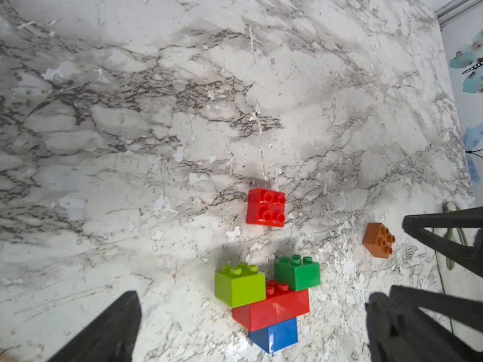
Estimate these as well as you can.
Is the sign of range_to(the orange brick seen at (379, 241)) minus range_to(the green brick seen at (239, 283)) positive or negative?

Positive

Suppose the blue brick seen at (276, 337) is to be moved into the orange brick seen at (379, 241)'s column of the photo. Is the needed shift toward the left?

No

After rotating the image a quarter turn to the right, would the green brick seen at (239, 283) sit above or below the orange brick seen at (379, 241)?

Above

